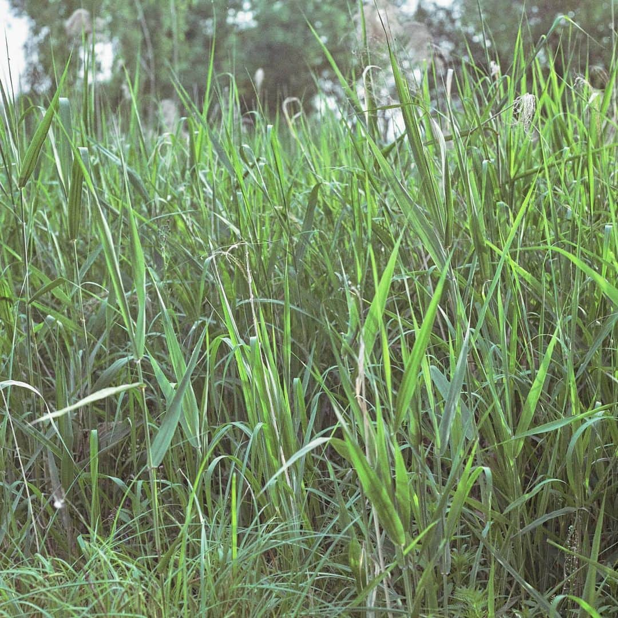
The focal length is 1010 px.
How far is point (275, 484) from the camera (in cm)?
253.4
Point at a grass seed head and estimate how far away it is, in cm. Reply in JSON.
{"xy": [525, 110], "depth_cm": 258.1}
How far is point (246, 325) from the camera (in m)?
3.072
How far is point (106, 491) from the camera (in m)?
3.045
